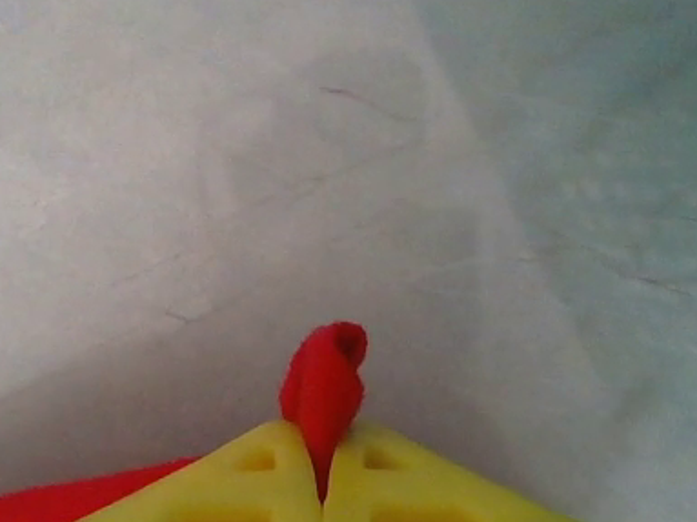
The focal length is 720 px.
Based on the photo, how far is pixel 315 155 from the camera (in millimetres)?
137

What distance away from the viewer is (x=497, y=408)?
148mm

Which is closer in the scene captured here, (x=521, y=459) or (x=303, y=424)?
(x=303, y=424)

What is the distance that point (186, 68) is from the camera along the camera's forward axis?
0.439 ft

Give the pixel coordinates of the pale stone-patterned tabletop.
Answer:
(101,86)

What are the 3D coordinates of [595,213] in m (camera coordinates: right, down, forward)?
(0.048, -0.009, 0.140)

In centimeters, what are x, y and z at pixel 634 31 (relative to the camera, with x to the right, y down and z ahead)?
(5.4, -4.3, 13.3)

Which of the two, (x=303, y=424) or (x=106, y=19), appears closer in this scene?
(x=303, y=424)

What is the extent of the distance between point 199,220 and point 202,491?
0.074m

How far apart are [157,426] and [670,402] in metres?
0.104

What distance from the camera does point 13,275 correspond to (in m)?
0.142

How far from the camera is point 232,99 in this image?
0.443 feet

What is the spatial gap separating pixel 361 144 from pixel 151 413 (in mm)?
70

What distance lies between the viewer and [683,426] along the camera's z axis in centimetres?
14.9

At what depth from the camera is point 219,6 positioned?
0.431 ft

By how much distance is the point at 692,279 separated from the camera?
143 mm

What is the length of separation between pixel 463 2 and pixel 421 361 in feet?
0.230
